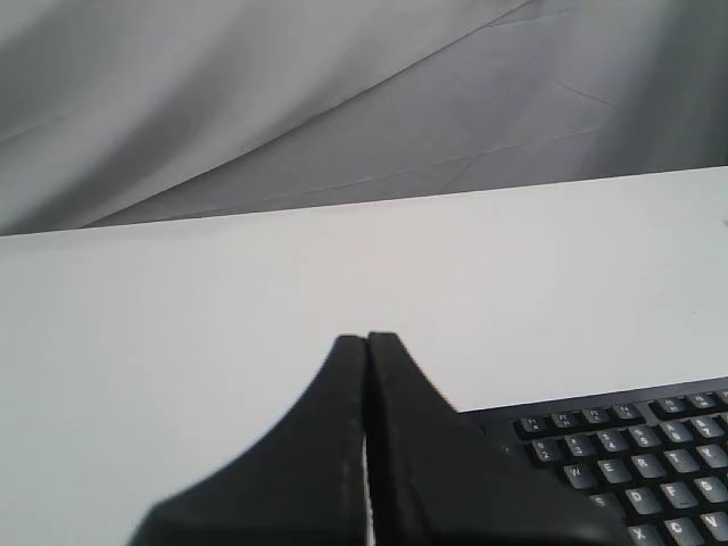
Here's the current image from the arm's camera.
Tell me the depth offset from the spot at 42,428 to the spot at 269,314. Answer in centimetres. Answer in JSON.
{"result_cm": 10}
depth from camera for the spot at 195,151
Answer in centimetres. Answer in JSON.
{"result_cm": 93}
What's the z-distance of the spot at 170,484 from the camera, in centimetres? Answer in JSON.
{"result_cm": 33}
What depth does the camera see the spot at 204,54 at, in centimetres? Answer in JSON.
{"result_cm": 84}
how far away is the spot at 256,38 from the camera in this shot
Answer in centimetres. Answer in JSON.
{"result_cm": 85}
